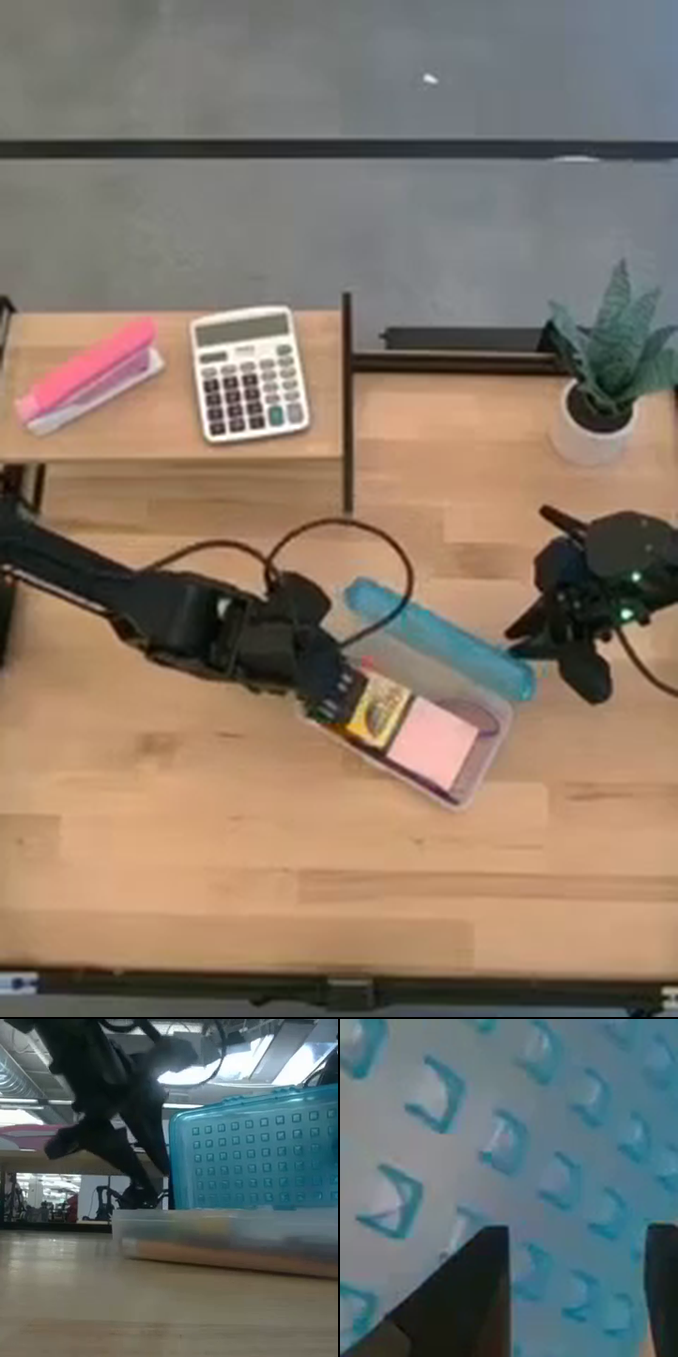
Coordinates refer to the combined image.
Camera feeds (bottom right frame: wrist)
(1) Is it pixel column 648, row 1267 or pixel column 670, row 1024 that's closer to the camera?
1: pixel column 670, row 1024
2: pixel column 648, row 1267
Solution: 2: pixel column 648, row 1267
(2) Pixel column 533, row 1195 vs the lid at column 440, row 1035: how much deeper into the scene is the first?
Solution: 22 mm.
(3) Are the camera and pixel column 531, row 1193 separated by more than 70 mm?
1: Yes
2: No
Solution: 1: Yes
